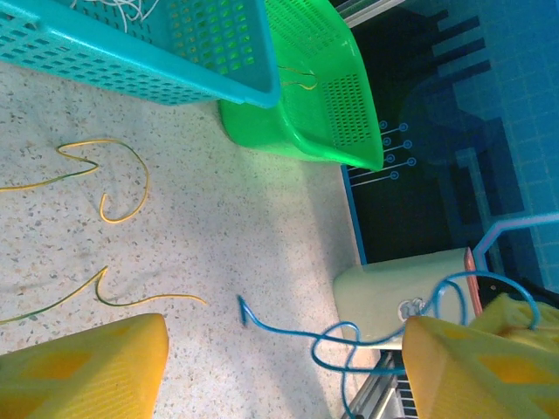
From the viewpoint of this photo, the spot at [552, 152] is 57 cm away.
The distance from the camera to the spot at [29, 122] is 22 cm.
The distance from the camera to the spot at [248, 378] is 35 cm.
